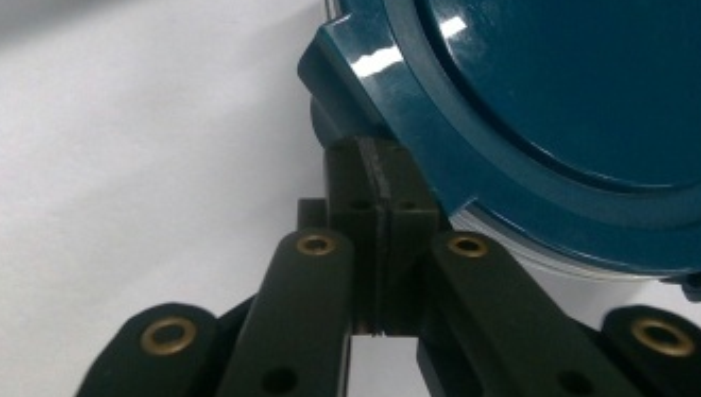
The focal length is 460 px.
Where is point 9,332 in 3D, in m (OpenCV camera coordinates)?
(-0.095, 0.037, 0.125)

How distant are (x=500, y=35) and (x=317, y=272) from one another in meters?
0.074

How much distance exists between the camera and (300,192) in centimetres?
15.9

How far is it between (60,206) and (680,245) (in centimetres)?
16.8

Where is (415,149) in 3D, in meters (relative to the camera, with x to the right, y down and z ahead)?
(0.013, -0.010, 0.092)

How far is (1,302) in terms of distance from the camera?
12.6 centimetres

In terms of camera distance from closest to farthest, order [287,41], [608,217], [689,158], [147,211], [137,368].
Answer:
[137,368]
[608,217]
[689,158]
[147,211]
[287,41]

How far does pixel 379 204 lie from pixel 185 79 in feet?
0.352

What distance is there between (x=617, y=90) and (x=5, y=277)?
0.570 ft

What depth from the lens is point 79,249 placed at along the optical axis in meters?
0.135

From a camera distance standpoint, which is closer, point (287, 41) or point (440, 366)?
point (440, 366)

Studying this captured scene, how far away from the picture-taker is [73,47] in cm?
15.0

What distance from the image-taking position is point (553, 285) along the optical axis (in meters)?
0.177

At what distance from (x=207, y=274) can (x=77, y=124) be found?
6.4 cm

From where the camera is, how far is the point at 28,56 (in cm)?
14.5

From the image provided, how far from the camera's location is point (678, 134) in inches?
4.68

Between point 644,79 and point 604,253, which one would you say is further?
point 644,79

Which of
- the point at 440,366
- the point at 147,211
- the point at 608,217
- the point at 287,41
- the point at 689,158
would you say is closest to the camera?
the point at 440,366

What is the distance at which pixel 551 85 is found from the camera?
0.107m

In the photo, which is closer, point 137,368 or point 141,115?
point 137,368

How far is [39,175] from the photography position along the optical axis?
0.137m

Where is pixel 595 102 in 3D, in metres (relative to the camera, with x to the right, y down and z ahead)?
(0.060, -0.024, 0.115)
